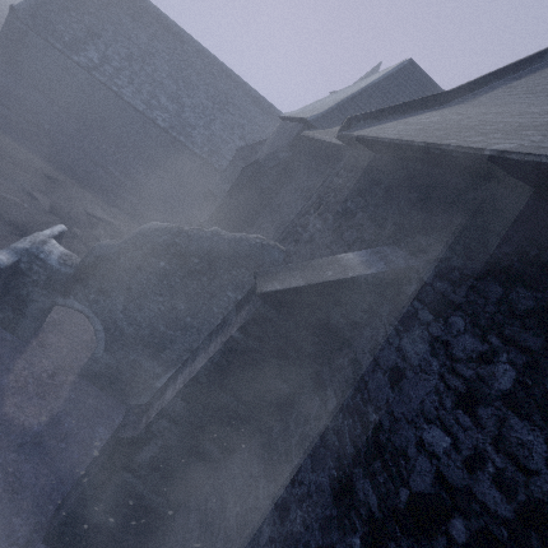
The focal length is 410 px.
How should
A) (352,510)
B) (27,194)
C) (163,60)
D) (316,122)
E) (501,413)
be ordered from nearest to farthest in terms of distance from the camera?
(501,413) → (352,510) → (27,194) → (316,122) → (163,60)

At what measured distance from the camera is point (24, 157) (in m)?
15.4

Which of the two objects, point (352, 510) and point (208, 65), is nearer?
point (352, 510)

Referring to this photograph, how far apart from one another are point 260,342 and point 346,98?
14.6m

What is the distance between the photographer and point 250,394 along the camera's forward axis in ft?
14.9

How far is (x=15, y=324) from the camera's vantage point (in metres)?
7.62

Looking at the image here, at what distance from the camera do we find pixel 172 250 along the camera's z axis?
7.40m

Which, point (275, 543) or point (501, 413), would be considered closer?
point (501, 413)

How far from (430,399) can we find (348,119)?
6.37 meters

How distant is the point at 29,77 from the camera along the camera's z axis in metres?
26.3

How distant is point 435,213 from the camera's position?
449cm

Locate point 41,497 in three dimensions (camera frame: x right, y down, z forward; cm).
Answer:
(-351, 337, 557)

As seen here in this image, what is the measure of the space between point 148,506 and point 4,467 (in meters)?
2.47

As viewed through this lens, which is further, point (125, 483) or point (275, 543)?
point (125, 483)

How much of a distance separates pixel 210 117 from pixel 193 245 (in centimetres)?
2621

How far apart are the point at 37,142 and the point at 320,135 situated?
13743mm

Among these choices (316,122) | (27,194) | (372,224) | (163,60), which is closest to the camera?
(372,224)

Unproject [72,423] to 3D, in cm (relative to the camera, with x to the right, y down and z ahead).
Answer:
(-376, 278, 700)

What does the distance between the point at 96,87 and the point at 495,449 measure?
31208 millimetres

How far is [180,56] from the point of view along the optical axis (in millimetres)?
31267

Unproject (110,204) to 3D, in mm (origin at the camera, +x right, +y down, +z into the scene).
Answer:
(-7396, -3100, 17651)

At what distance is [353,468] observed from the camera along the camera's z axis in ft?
10.4

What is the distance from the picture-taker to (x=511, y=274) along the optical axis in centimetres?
318
